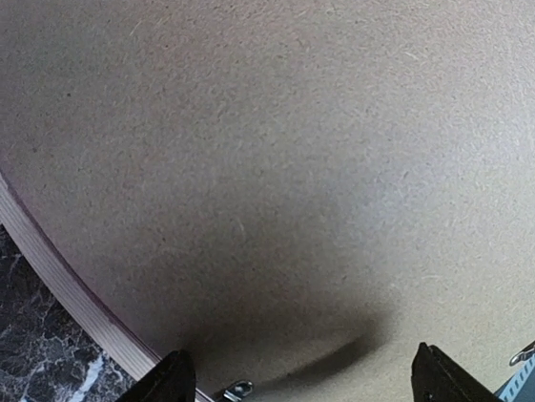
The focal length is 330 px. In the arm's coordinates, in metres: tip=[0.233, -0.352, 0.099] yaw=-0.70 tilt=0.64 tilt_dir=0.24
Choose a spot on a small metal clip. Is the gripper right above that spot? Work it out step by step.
Small metal clip: pixel (530, 349)
Going straight down, the gripper lands at: (295, 360)
Gap right in the picture ≈ 0.126 m
Gap up in the picture ≈ -0.027 m (as if seen from straight overhead; perspective puts the point's pixel above the landing spot)
Picture right, in the arm's axes = (cos(yaw), sin(yaw)) = (cos(-0.70), sin(-0.70)) = (0.765, -0.644)
Picture up, in the arm's axes = (-sin(yaw), cos(yaw)) = (0.644, 0.765)
Move = gap right × picture right + gap up × picture up = 0.126 × (0.765, -0.644) + (-0.027) × (0.644, 0.765) = (0.079, -0.102) m
Goal = tip + move = (0.233, -0.352) + (0.079, -0.102) = (0.312, -0.454) m
Length of the move = √(0.079² + (-0.102)²) = 0.129 m
Lined up (within 0.02 m)? 0.129 ≥ 0.02, so no
